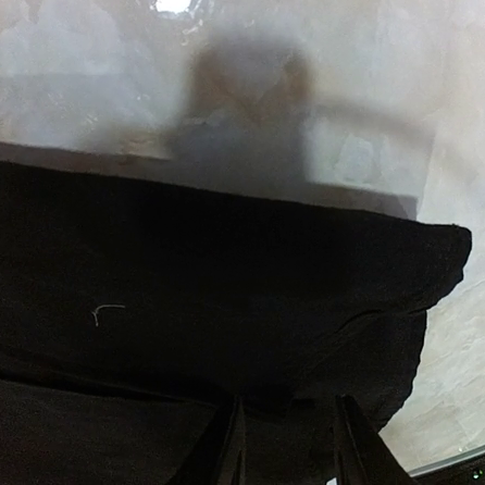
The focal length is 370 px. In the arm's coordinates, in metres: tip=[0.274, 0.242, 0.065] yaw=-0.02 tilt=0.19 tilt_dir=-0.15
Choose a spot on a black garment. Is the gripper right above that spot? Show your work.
Black garment: pixel (288, 306)
Where the gripper would land: (266, 326)
Error right in the image ≈ 0.008 m
Error up in the image ≈ 0.010 m
Image right, in the arm's axes = (cos(yaw), sin(yaw)) = (cos(-0.02), sin(-0.02)) = (1.000, -0.020)
Image up, in the arm's axes = (-sin(yaw), cos(yaw)) = (0.020, 1.000)
Move = error right × image right + error up × image up = 0.008 × (1.000, -0.020) + 0.010 × (0.020, 1.000) = (0.008, 0.010) m
Target = tip + move = (0.274, 0.242) + (0.008, 0.010) = (0.282, 0.252) m
Distance to move = √(0.008² + 0.010²) = 0.013 m
Lined up (within 0.02 m)? 0.013 < 0.02, so yes
